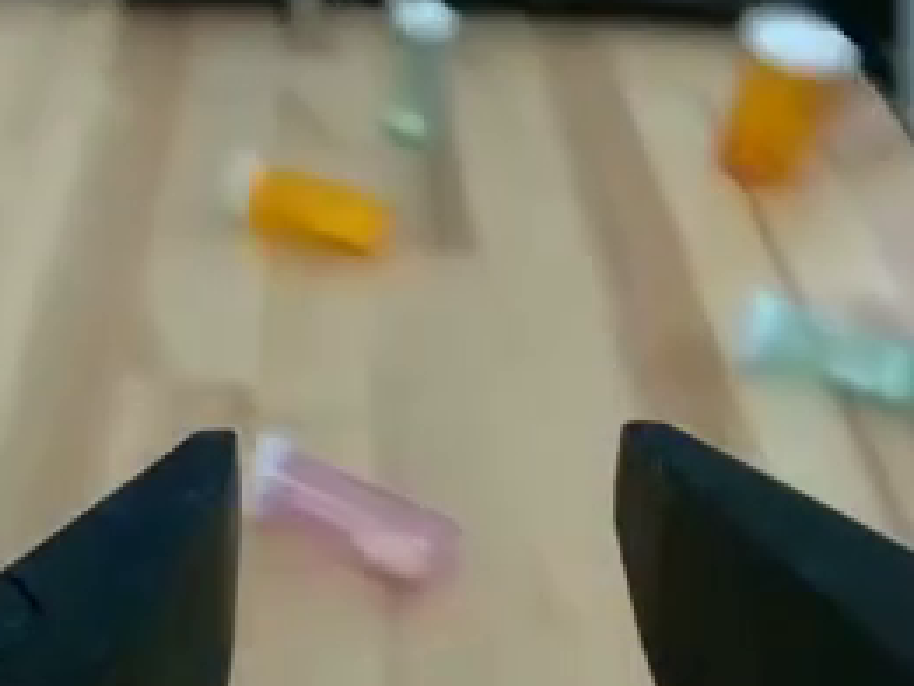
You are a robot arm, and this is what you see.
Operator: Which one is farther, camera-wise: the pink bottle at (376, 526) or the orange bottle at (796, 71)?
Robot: The orange bottle is further away.
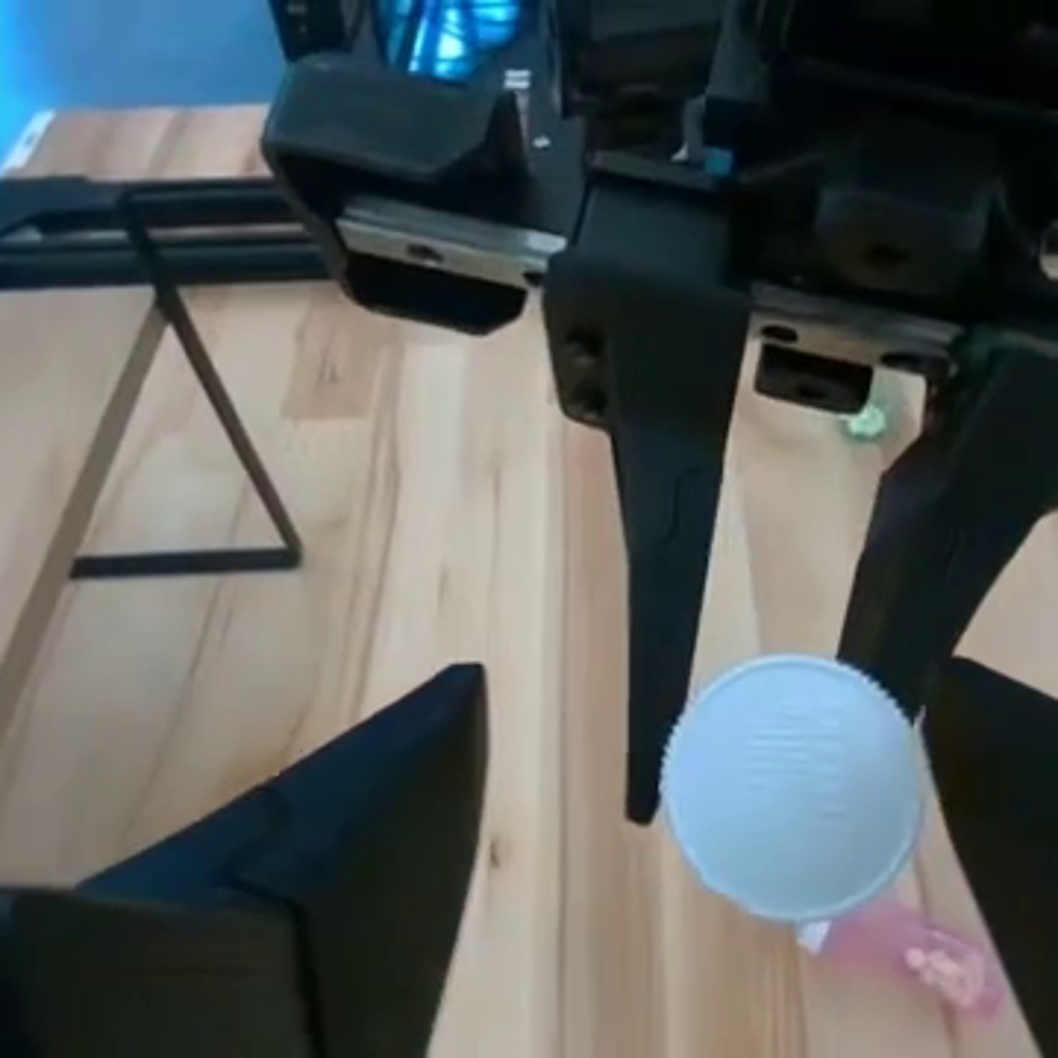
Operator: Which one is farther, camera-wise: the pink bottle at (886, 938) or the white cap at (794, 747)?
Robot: The pink bottle is further away.
